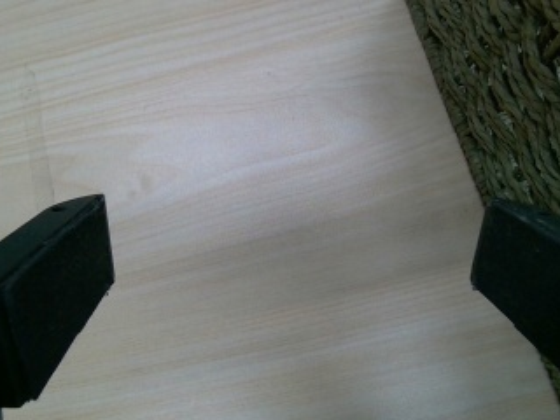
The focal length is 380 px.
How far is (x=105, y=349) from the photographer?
0.557 ft

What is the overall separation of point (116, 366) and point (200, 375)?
0.04 m

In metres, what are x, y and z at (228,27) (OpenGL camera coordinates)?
(-0.027, 0.096, -0.198)

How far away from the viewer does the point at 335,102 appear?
0.615ft

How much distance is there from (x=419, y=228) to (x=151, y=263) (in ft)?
0.41

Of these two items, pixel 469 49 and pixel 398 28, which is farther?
pixel 398 28

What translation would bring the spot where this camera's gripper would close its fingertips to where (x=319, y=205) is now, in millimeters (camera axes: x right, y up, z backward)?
(12, 4, -66)

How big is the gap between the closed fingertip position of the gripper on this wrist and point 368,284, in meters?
0.07

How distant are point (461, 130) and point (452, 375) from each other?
10.7cm

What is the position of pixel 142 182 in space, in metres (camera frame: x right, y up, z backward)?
(-0.067, 0.013, -0.184)

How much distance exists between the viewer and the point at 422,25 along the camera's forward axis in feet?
0.61

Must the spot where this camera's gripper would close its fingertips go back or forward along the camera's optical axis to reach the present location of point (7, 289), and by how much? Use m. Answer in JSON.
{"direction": "back", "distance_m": 0.056}

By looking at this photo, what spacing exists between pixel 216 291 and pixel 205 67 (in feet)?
0.37

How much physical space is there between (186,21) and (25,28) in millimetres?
91

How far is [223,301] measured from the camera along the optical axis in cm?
17.2

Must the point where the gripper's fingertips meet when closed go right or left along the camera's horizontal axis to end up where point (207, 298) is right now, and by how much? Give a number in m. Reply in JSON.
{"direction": "left", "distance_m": 0.039}

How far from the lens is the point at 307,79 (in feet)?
0.62

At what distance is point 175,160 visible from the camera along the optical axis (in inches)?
7.28

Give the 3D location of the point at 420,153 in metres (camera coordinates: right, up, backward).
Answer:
(0.066, 0.027, -0.181)

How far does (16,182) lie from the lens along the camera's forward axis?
0.19 metres

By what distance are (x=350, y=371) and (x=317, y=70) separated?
0.467ft

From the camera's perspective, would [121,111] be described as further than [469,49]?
Yes

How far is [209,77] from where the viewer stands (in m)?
0.19

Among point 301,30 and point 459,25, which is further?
point 301,30

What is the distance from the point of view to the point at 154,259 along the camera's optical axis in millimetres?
176
